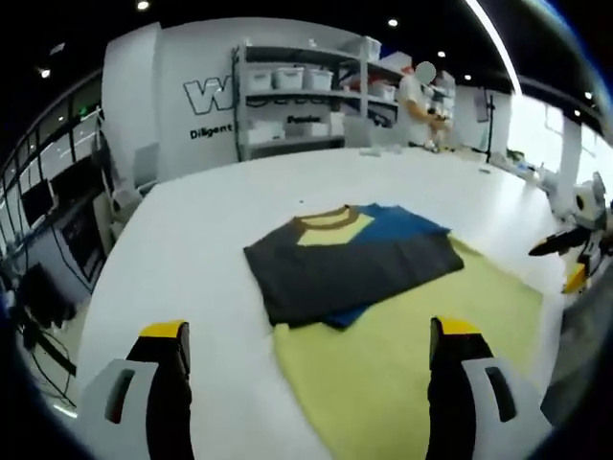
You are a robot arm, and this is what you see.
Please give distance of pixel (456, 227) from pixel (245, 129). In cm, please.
191.2 cm.
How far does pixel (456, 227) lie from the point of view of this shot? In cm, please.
35.3 cm.
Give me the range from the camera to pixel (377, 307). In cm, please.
21.0 cm.
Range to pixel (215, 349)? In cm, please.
16.6 cm.
